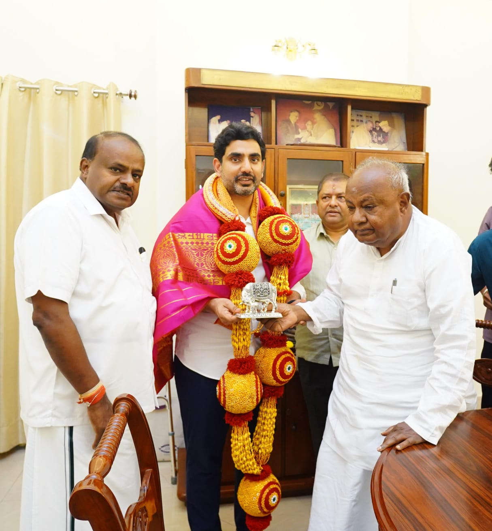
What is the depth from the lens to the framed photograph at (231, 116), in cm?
302.7
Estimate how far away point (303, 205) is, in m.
3.03
